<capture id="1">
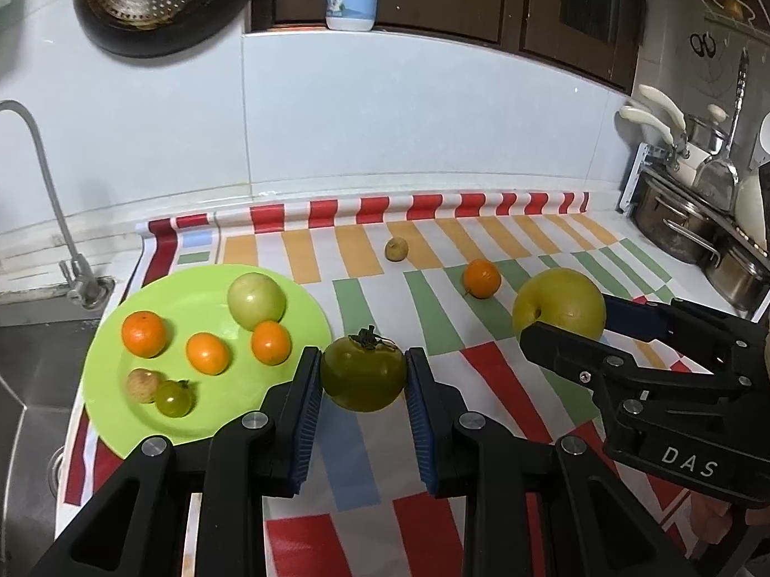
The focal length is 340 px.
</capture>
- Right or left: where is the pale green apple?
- left
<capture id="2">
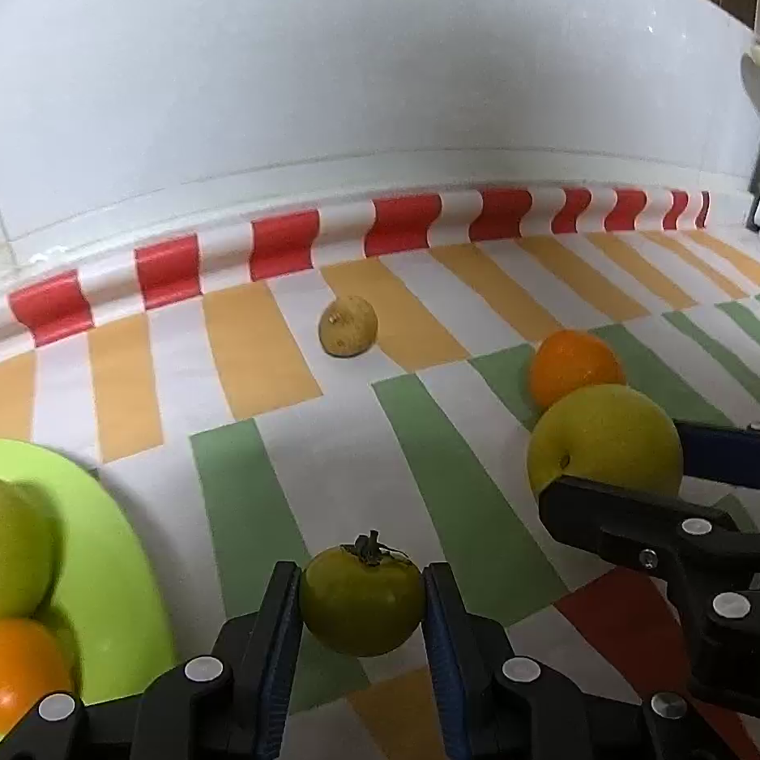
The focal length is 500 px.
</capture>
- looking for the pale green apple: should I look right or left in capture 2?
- right
